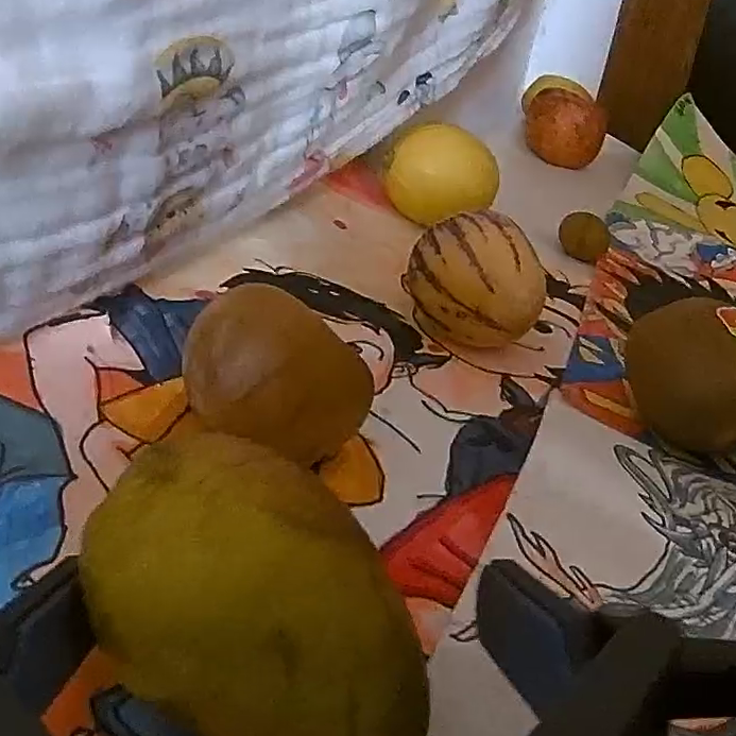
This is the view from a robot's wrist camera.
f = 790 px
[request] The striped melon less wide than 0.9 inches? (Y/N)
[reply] N.
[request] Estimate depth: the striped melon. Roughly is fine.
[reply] 11 inches.
